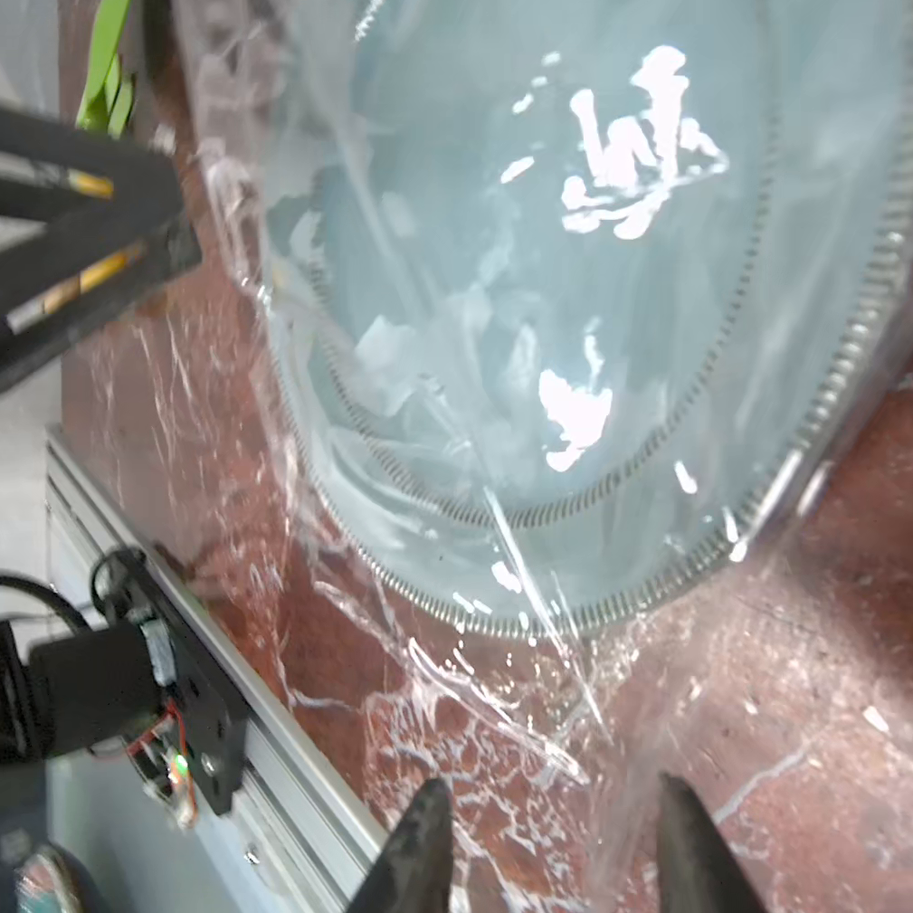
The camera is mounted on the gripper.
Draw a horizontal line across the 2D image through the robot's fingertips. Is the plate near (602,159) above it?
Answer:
Yes.
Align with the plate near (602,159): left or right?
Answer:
right
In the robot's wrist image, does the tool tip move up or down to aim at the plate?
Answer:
Shift up, then it points at the plate.
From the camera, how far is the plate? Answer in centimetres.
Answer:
Looks like 14.7 cm.
